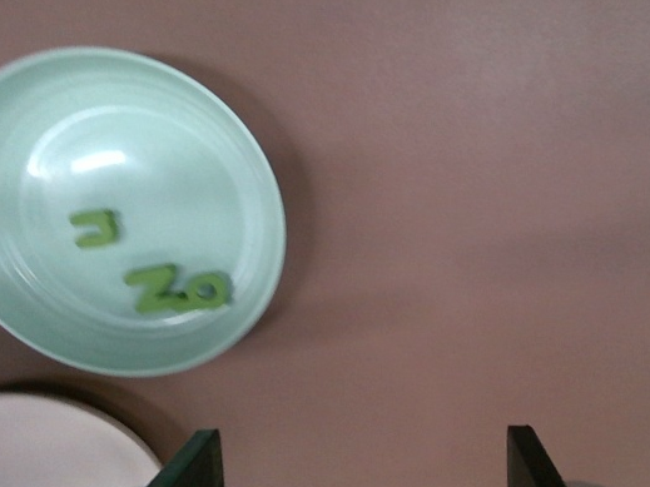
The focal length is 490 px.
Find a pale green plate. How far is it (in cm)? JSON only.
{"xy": [104, 129], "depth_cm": 29.2}
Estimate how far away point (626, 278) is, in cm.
35.3
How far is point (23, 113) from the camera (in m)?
0.279
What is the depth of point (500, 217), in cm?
33.3
